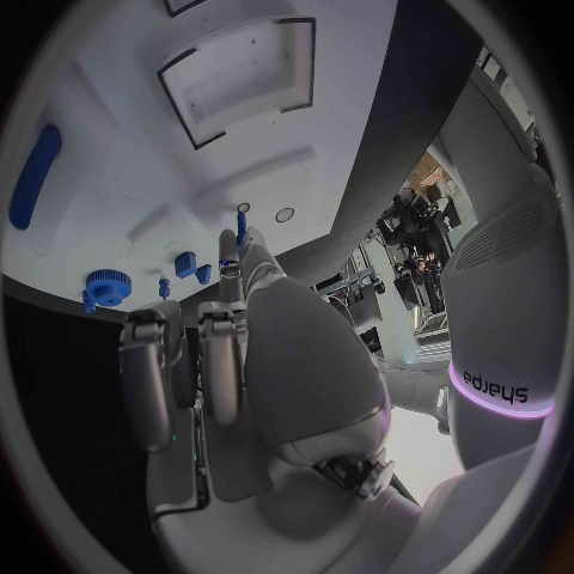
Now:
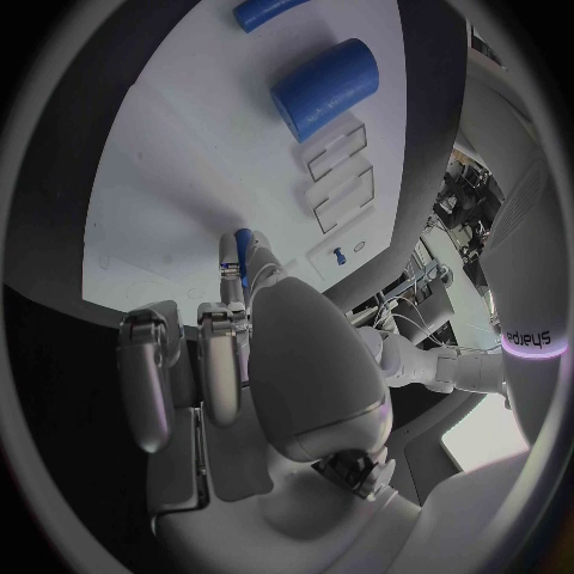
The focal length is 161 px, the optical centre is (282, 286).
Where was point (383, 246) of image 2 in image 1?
[320, 233]
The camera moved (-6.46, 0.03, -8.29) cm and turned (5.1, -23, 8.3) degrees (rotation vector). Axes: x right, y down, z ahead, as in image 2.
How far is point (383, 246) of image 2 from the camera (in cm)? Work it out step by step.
Same point in image 1: (320, 233)
Lens distortion: too large to triangulate
Estimated depth: about 30.3 cm
